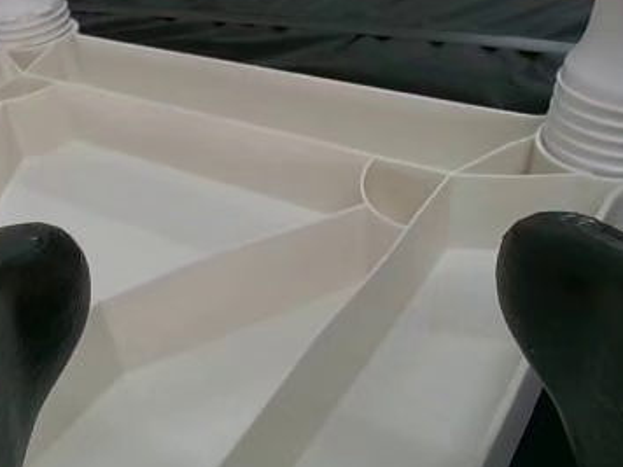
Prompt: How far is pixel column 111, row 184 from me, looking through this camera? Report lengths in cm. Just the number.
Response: 34.9

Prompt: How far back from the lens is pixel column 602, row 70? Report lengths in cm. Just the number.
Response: 27.5

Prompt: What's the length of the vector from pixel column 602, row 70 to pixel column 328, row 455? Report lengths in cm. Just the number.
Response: 17.5

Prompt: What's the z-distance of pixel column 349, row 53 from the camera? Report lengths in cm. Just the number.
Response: 48.2

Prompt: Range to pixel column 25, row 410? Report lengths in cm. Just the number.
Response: 8.4

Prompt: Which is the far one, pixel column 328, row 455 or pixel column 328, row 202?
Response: pixel column 328, row 202

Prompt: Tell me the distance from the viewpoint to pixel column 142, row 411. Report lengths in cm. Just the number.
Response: 21.6

